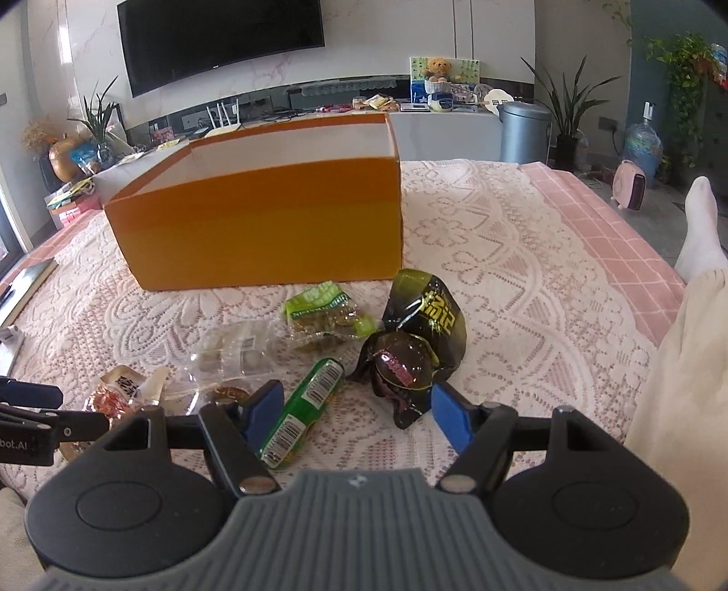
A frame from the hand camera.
Q: What's the z-distance of the surface at <378, 291> from the camera?
A. 15.6 cm
B. 7.9 cm
C. 4.0 cm
D. 30.8 cm
A: D
Q: Work out how far the surface at <524, 134> is from the camera's viewpoint.
A. 131.6 cm
B. 232.8 cm
A: A
Q: I want the depth gap: how far behind the surface at <291, 435> is the surface at <336, 102>?
A. 255.9 cm
B. 149.4 cm
A: B
Q: How far back from the lens is the surface at <237, 147>?
A. 68.4 cm
B. 42.5 cm
A: B
Q: What depth does the camera see the surface at <383, 390> at?
A. 21.4 cm
B. 10.1 cm
C. 2.3 cm
D. 4.8 cm
A: A
Q: Compute the norm of the vector from the surface at <237, 147> to the surface at <297, 175>.
A. 16.8 cm
B. 37.2 cm
C. 25.0 cm
D. 11.3 cm
A: C
